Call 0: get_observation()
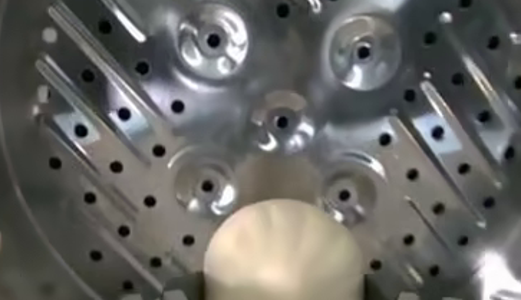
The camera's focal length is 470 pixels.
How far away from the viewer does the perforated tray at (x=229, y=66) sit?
0.227 metres

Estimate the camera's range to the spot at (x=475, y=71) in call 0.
0.225 metres

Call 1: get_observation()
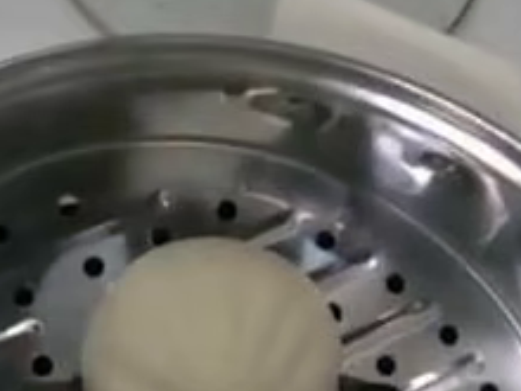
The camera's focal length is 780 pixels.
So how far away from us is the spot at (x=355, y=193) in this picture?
0.259 metres

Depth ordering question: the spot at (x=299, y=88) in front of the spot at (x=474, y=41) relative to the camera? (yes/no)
yes

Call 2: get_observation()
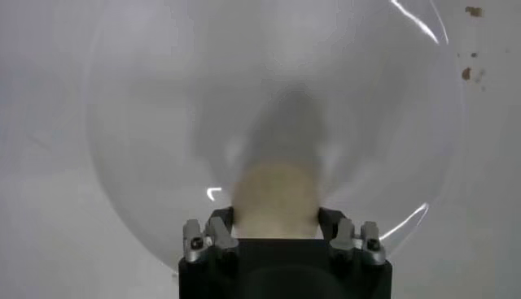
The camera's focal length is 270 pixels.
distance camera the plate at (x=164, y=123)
0.245 metres

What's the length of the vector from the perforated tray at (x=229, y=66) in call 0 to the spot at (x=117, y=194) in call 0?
0.089 metres

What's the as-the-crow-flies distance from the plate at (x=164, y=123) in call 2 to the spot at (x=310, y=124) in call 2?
0.135 metres

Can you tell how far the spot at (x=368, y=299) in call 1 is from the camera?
0.264 metres

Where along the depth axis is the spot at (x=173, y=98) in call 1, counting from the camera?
0.227 metres

